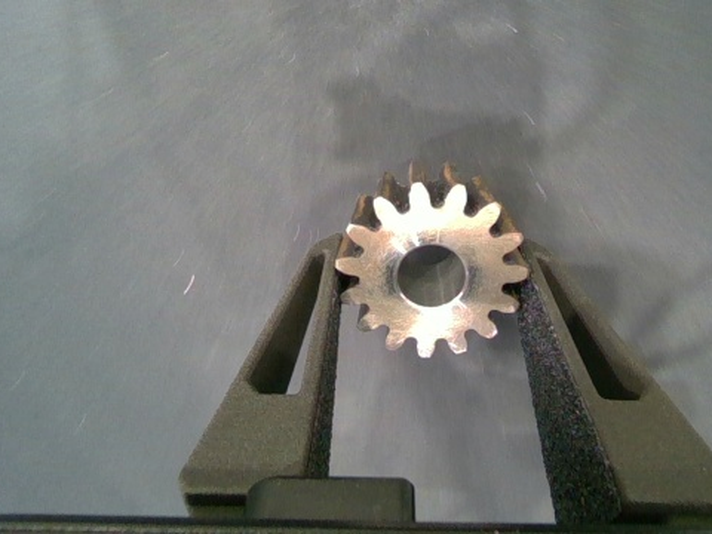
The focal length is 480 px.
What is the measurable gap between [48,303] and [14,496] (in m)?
0.10

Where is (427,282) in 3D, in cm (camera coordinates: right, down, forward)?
(1.7, 0.4, 11.4)

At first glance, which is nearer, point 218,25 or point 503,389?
point 218,25

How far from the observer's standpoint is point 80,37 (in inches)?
5.82

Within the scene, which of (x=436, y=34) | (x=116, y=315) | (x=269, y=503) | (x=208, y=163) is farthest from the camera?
(x=116, y=315)

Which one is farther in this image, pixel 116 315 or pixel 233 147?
pixel 116 315

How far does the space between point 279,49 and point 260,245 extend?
0.200 feet

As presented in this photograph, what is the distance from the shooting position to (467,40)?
0.14m

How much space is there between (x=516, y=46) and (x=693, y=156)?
0.207 feet

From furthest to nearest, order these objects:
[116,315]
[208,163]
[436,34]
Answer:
[116,315] → [208,163] → [436,34]

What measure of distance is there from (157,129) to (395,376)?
0.11m

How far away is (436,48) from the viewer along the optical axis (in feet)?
0.45

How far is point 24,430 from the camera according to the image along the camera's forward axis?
0.20m

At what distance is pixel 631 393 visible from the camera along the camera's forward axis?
3.06 inches

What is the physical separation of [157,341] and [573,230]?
14.9 centimetres

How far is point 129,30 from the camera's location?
0.478 feet

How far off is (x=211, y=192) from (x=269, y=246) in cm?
2.5

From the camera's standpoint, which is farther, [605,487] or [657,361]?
[657,361]

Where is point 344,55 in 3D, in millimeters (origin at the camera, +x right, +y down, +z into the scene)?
(-3, -62, 141)

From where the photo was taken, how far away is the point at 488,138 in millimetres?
143

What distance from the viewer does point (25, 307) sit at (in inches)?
7.12

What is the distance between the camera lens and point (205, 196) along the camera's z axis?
6.27 inches

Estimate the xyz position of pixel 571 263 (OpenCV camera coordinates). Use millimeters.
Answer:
(70, -1, 153)
